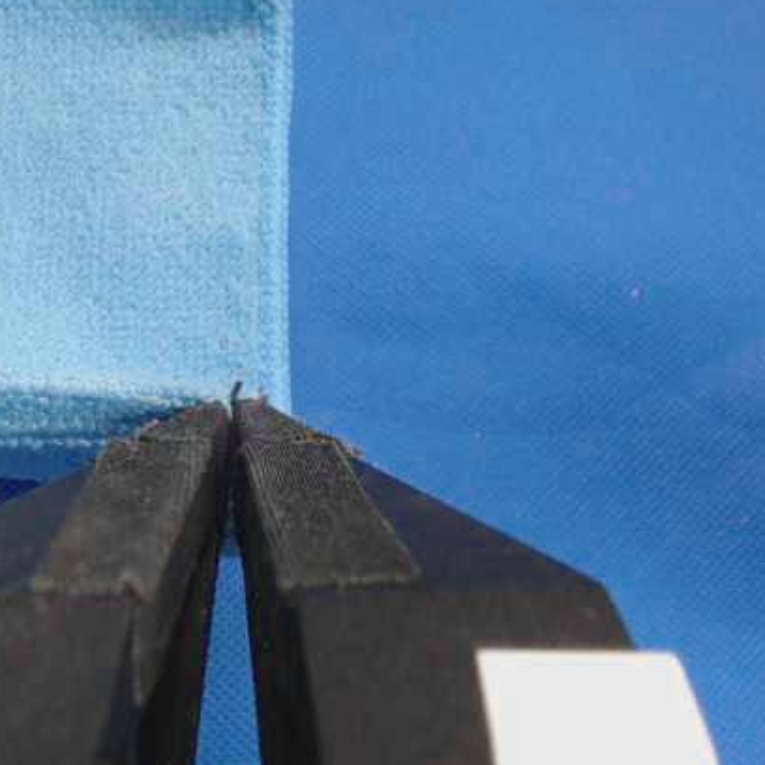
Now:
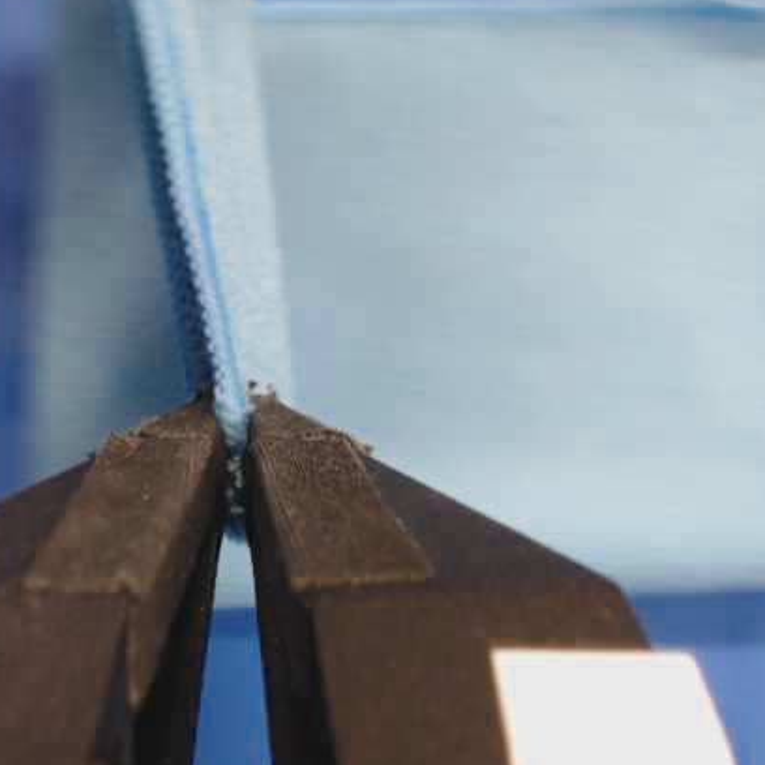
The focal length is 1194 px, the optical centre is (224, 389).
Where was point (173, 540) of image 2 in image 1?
on the gripper
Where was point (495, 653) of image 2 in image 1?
on the gripper
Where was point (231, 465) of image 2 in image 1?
moved
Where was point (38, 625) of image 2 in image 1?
on the gripper
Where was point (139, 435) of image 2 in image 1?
on the gripper
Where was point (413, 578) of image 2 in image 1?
on the gripper
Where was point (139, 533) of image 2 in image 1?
on the gripper
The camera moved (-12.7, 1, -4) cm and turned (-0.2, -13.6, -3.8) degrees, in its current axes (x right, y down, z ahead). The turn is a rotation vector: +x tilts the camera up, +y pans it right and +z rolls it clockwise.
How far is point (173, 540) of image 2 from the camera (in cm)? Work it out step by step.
Match in image 1: it moves with the camera, so can't triangulate
Estimated depth ≈ 10.9 cm
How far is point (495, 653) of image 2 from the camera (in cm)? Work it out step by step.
Match in image 1: it moves with the camera, so can't triangulate
Estimated depth ≈ 8.5 cm
